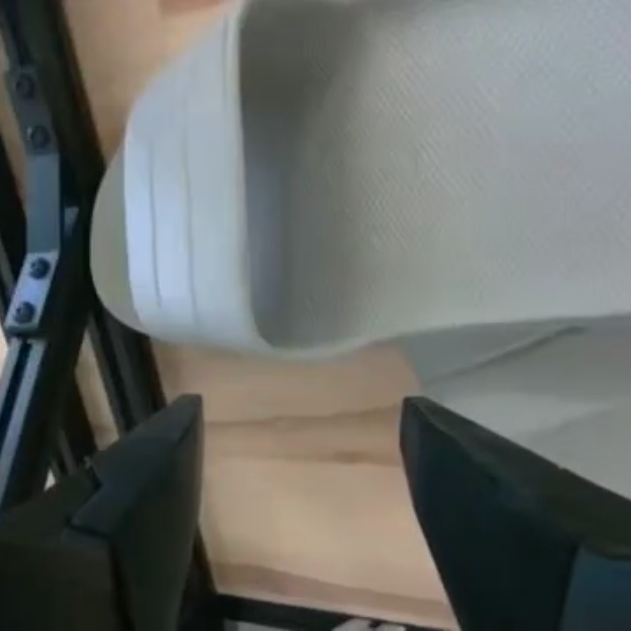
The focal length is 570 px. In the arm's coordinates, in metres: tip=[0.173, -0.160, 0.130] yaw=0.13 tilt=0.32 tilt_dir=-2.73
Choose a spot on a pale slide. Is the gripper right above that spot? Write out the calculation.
Pale slide: pixel (456, 176)
Going straight down, the gripper lands at: (355, 298)
Error right in the picture ~ 0.023 m
Error up in the picture ~ 0.035 m
Picture right, in the arm's axes = (cos(yaw), sin(yaw)) = (cos(0.13), sin(0.13)) = (0.992, 0.130)
Picture up, in the arm's axes = (-sin(yaw), cos(yaw)) = (-0.130, 0.992)
Move = error right * picture right + error up * picture up = 0.023 * (0.992, 0.130) + 0.035 * (-0.130, 0.992) = (0.018, 0.038) m
Goal = tip + move = (0.173, -0.160) + (0.018, 0.038) = (0.191, -0.122) m
Length of the move = sqrt(0.018**2 + 0.038**2) = 0.042 m
Lined up (within 0.02 m)? 0.042 >= 0.02, so no
